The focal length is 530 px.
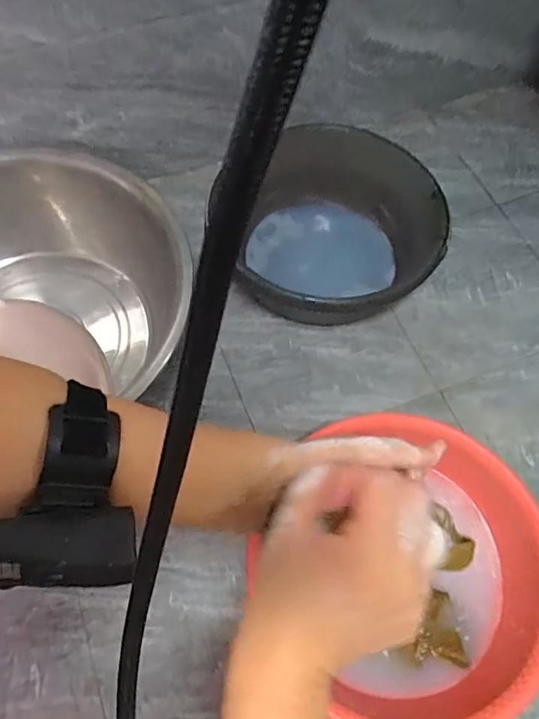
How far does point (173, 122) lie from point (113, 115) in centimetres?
13.8

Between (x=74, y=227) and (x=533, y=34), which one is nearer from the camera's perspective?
(x=74, y=227)

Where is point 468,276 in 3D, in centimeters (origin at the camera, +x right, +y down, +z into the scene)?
(38.5, -16.1, 103.6)

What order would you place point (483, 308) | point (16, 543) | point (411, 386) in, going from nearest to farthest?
point (16, 543) < point (411, 386) < point (483, 308)

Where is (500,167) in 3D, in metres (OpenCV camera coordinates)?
(0.512, -0.425, 1.186)

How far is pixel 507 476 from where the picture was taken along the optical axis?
2.282 feet

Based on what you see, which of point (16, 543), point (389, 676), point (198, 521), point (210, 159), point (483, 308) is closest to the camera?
point (16, 543)

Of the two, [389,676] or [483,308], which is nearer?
[389,676]

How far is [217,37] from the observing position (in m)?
1.056

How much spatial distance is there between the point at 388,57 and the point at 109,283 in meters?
0.805

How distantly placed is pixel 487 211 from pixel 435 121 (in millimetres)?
320

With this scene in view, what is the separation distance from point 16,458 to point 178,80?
1.091m

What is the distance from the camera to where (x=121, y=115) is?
1.124 metres

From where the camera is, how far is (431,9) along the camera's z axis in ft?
3.667

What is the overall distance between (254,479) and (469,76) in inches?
53.83

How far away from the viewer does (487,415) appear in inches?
34.48

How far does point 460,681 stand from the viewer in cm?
65.2

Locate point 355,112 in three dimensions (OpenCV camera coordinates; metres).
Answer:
(0.214, -0.615, 1.330)

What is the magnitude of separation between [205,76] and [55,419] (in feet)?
3.501

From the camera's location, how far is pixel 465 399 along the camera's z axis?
893mm

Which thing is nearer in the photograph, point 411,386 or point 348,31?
point 411,386

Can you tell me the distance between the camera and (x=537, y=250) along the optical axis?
3.456 ft

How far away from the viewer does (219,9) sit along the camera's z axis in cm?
102.1
